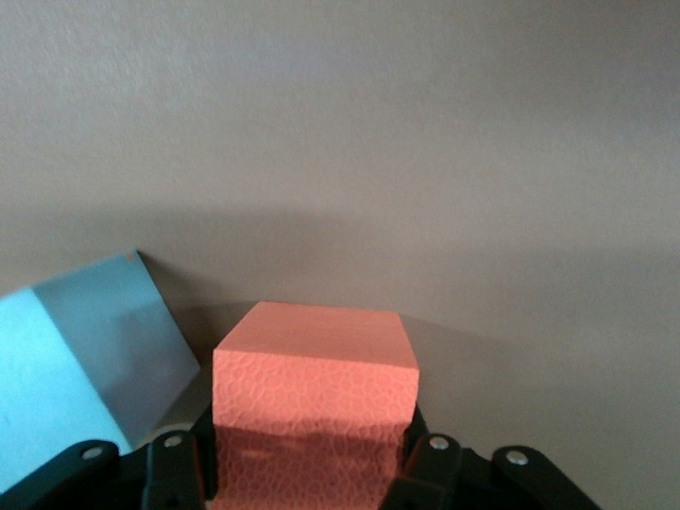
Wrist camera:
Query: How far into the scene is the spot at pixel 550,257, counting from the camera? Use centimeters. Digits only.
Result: 16.4
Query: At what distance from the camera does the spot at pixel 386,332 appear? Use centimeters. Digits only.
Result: 14.9
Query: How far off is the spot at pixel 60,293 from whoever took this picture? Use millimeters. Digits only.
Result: 128
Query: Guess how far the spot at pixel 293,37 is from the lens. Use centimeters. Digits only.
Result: 15.1
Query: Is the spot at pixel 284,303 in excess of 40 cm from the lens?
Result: No.
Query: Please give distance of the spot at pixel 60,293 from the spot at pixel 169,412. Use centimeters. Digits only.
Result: 8.7
